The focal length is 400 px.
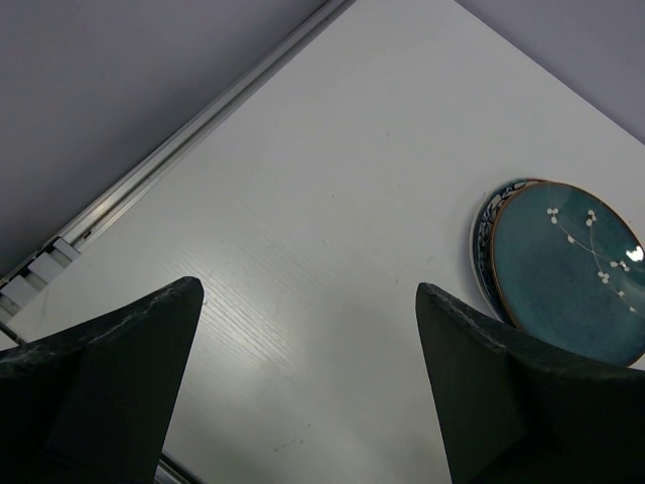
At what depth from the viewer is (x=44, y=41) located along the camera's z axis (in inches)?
10.80

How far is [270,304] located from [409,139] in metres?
0.270

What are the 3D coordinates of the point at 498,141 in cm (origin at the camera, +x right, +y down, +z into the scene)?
(23.6, -13.9, 52.8)

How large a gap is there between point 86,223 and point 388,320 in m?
0.326

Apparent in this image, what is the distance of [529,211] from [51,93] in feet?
1.569

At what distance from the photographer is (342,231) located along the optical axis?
17.21 inches

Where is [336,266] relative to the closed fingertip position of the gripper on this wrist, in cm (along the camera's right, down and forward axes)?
(2.0, 0.6, 27.4)

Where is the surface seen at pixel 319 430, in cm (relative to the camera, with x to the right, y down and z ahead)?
(-0.2, 17.2, 36.9)

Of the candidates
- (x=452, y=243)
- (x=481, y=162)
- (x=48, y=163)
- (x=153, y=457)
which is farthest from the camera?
(x=481, y=162)

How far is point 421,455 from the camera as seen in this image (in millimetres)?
381

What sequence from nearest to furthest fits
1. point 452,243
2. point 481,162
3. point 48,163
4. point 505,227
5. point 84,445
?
1. point 84,445
2. point 48,163
3. point 505,227
4. point 452,243
5. point 481,162

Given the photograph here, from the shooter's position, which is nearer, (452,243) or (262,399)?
(262,399)

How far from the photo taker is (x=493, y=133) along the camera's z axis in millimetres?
530

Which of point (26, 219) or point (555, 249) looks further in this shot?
point (555, 249)

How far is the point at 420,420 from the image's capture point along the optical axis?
0.391 m

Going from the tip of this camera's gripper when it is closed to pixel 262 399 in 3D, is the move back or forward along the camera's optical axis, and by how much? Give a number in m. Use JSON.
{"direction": "forward", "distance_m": 0.217}

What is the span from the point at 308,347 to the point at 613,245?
37.9 centimetres

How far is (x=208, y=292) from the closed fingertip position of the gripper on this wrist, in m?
0.261

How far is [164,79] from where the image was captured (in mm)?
396

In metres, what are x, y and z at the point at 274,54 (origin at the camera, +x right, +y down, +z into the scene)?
(-0.062, -0.245, 0.507)

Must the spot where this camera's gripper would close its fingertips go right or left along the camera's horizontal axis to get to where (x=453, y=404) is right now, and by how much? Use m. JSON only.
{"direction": "right", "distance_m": 0.043}

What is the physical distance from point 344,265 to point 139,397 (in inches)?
13.11

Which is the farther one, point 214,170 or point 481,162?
point 481,162

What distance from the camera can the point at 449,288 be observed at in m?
0.443

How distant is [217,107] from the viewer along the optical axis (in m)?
0.468

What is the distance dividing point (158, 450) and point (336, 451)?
291mm

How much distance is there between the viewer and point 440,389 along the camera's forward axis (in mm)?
120
